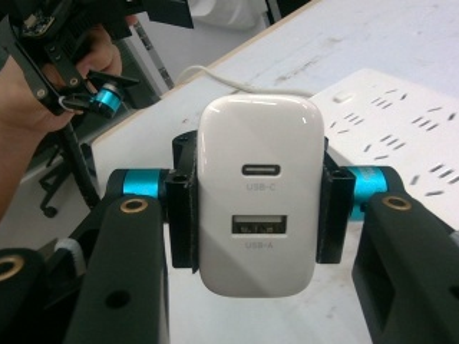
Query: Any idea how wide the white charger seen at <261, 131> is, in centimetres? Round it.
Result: 3
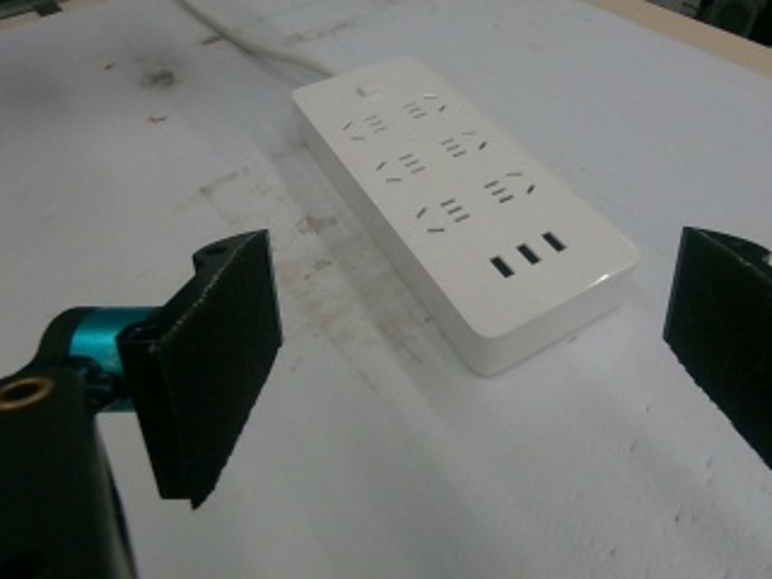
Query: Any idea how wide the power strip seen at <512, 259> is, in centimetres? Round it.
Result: 9
